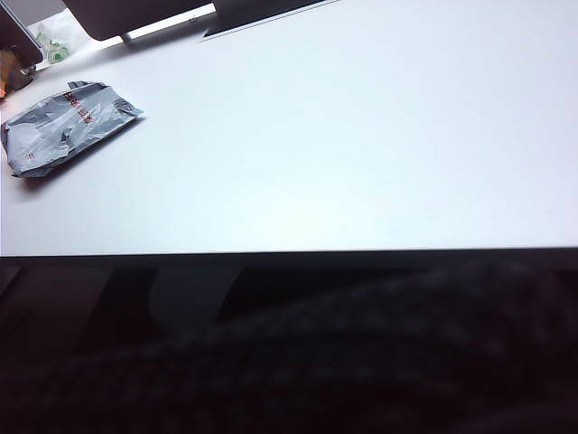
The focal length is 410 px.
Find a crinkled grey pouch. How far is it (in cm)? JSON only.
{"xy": [63, 127], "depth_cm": 72.0}
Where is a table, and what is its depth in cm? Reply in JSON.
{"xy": [361, 127], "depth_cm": 46.1}
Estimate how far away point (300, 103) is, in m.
0.551
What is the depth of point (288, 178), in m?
0.445
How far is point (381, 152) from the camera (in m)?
0.418
